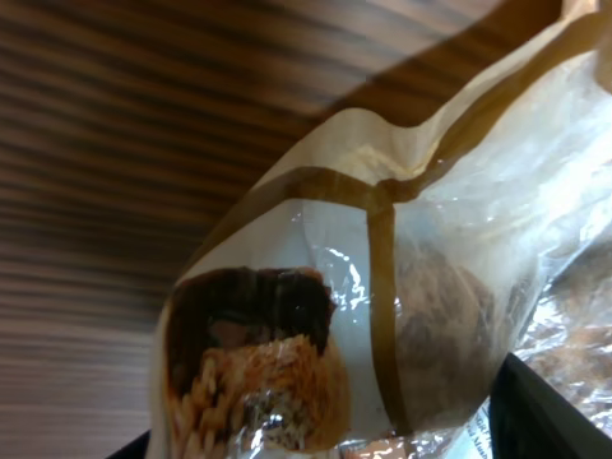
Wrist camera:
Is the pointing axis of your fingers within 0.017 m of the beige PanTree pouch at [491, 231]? No
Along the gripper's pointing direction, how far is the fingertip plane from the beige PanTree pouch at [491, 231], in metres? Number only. 0.011
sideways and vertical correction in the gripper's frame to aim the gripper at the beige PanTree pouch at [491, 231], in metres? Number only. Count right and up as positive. (0.028, 0.032)
